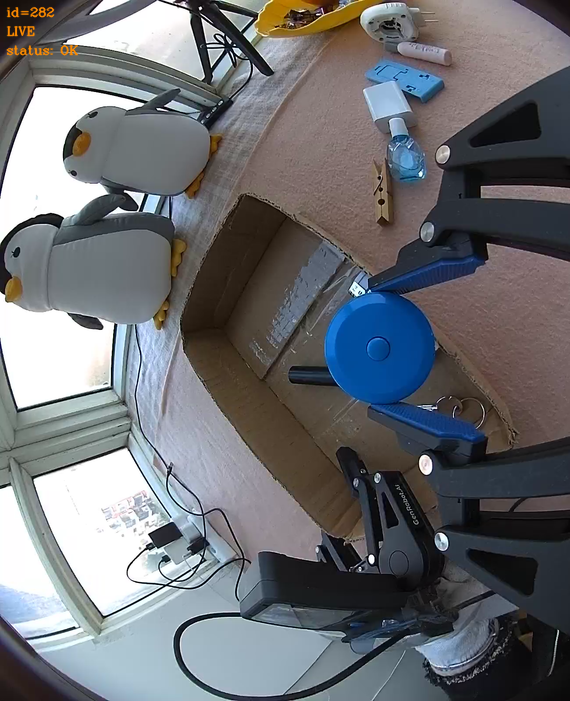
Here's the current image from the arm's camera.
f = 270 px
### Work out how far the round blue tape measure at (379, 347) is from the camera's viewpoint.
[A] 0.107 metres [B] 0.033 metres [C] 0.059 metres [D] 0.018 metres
[A] 0.107 metres

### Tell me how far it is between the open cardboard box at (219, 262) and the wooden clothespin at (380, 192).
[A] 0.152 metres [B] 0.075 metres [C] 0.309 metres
[A] 0.152 metres

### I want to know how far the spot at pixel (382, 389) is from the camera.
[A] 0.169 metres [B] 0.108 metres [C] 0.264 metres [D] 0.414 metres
[B] 0.108 metres

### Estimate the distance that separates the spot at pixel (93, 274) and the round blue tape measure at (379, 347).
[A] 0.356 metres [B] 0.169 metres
[A] 0.356 metres

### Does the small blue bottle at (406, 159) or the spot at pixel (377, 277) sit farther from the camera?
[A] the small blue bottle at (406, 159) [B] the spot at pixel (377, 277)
[A] the small blue bottle at (406, 159)

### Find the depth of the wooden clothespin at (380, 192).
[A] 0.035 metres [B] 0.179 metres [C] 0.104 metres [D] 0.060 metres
[B] 0.179 metres

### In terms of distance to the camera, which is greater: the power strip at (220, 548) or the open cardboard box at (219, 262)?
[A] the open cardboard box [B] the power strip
[B] the power strip

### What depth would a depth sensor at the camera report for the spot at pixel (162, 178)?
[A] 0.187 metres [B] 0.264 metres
[B] 0.264 metres

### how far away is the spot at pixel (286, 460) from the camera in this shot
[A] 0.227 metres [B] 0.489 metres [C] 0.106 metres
[A] 0.227 metres

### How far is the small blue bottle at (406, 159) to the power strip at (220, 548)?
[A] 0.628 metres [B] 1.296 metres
[A] 0.628 metres

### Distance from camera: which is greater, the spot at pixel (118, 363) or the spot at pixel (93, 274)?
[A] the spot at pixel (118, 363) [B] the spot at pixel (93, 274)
[A] the spot at pixel (118, 363)

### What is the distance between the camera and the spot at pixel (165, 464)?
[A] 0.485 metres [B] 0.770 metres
[A] 0.485 metres

